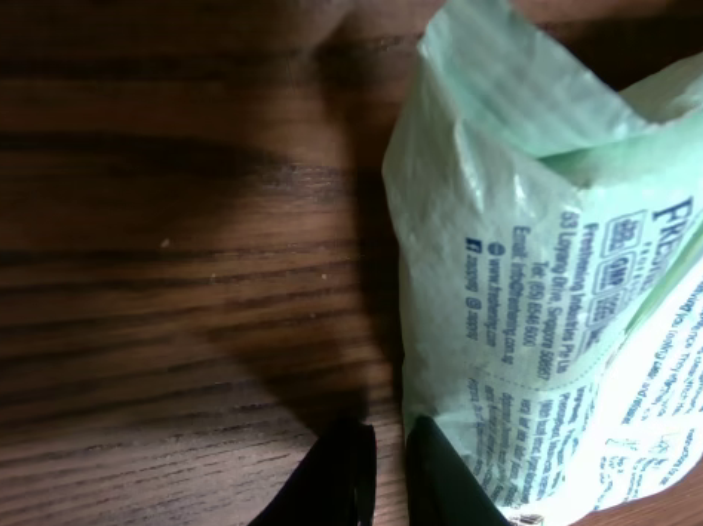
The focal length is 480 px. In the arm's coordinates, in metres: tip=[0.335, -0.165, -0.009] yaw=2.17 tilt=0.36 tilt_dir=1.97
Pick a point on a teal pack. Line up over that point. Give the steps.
Teal pack: pixel (623, 221)
Going straight down, the gripper lands at: (377, 437)
Gap right in the picture ≈ 0.029 m
Gap up in the picture ≈ 0.050 m
Picture right, in the arm's axes = (cos(yaw), sin(yaw)) = (cos(2.17), sin(2.17)) = (-0.564, 0.826)
Picture up, in the arm's axes = (-sin(yaw), cos(yaw)) = (-0.826, -0.564)
Move = gap right * picture right + gap up * picture up = 0.029 * (-0.564, 0.826) + 0.050 * (-0.826, -0.564) = (-0.058, -0.004) m
Target = tip + move = (0.335, -0.165) + (-0.058, -0.004) = (0.277, -0.169) m
Distance to move = sqrt((-0.058)^2 + (-0.004)^2) = 0.058 m
Lined up before the move (within 0.02 m)? 0.058 >= 0.02, so no
